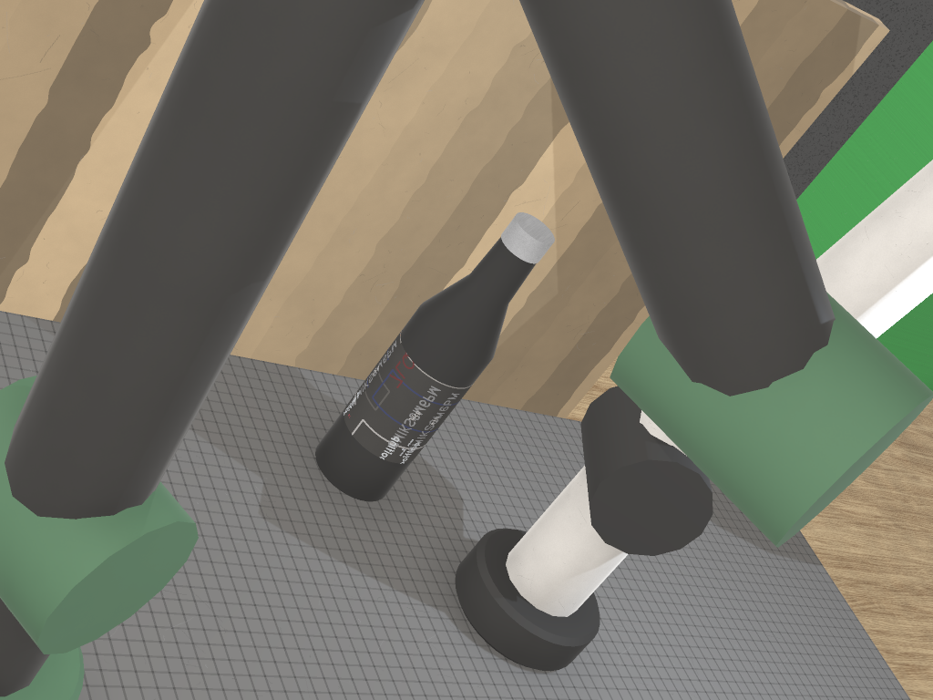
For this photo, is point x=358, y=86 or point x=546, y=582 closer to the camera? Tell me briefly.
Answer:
Of point x=358, y=86 and point x=546, y=582, the shallower in depth is point x=358, y=86.
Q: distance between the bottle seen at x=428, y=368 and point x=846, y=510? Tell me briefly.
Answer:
The distance of the bottle seen at x=428, y=368 from point x=846, y=510 is about 219.6cm.
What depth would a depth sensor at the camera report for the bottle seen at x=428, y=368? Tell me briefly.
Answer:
In this image, the depth of the bottle seen at x=428, y=368 is roughly 100.0cm.
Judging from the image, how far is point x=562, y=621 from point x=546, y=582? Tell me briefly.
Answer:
The actual distance between point x=562, y=621 and point x=546, y=582 is close to 3.4cm.
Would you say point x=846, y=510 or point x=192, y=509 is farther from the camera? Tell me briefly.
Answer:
Between point x=846, y=510 and point x=192, y=509, the more distant from the lens is point x=846, y=510.
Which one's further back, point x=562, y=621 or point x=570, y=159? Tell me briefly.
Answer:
Between point x=562, y=621 and point x=570, y=159, the one lying at greater depth is point x=570, y=159.
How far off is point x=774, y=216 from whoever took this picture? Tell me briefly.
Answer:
In camera coordinates, point x=774, y=216 has a depth of 54.1cm.
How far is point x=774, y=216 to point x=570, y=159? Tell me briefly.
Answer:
Straight-line distance, point x=774, y=216 to point x=570, y=159: 87.0cm.
